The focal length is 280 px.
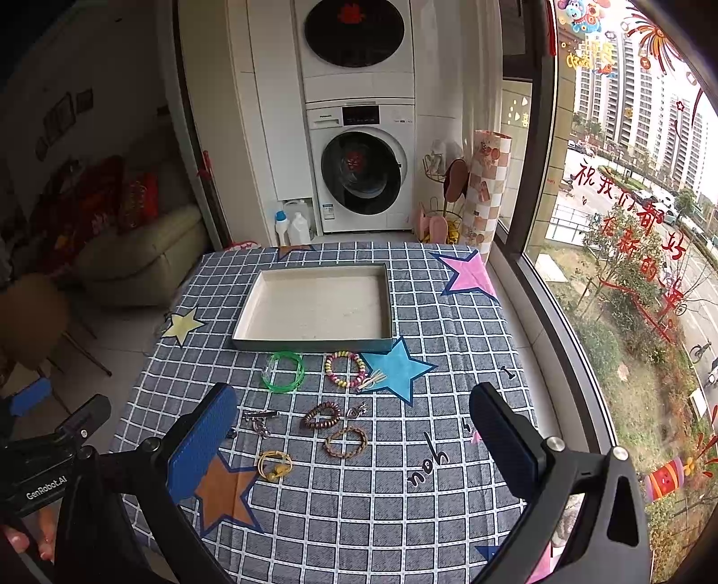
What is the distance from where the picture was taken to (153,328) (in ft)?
4.28

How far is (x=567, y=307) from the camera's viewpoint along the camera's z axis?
3.149 feet

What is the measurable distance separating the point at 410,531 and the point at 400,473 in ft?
0.29

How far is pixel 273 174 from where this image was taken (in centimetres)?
149.3

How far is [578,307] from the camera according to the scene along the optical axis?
945 millimetres

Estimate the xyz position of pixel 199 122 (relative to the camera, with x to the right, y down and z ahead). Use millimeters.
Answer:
(-735, -889, 967)

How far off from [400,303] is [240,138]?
3.676ft

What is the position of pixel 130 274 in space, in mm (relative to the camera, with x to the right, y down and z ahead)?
(-1146, -169, 1092)

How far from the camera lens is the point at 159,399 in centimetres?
41.4

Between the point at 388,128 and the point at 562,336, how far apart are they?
4.317 ft

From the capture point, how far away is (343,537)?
263 millimetres

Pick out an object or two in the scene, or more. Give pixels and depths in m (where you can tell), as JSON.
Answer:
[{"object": "shallow white tray", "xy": [310, 345], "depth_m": 0.465}, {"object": "green bangle", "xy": [283, 370]}, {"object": "table", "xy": [453, 323], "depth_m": 0.500}, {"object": "pink-yellow bead bracelet", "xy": [344, 369]}, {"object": "braided bracelet", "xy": [346, 441]}, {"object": "silver clip", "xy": [260, 415], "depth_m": 0.394}]

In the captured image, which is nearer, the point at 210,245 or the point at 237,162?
the point at 237,162

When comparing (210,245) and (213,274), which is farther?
(210,245)

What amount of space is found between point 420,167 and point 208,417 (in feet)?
5.41

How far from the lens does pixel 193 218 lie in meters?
1.30

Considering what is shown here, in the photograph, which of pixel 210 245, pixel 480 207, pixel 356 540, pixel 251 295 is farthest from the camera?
pixel 210 245

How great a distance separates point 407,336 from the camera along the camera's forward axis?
0.49 m
